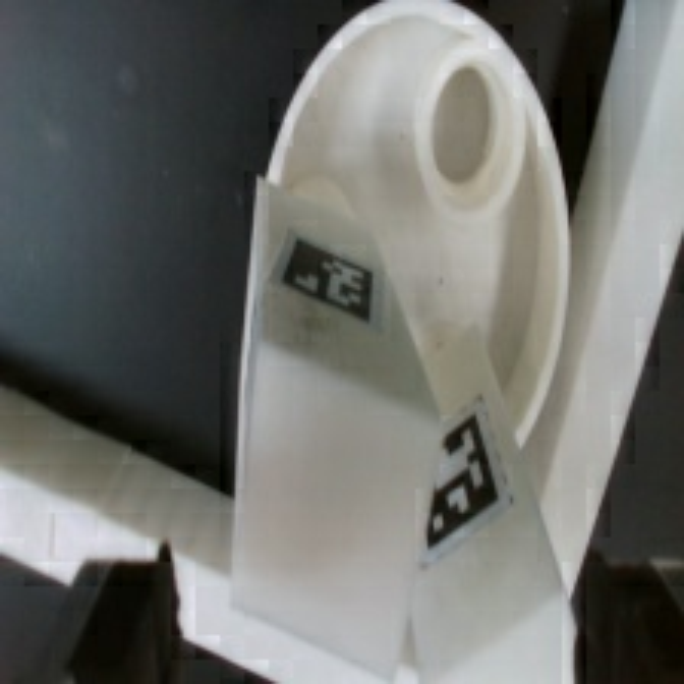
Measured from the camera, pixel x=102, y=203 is 18.8cm away.
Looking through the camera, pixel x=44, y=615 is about 22.4cm away.
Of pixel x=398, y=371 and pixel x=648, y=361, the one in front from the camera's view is pixel x=398, y=371.
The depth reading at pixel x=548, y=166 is 15.2cm.
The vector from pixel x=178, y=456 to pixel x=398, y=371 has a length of 14.2cm.
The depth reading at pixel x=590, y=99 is 17.6cm.
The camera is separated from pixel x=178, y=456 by 20.8cm.
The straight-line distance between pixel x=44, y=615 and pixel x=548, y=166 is 23.9cm.
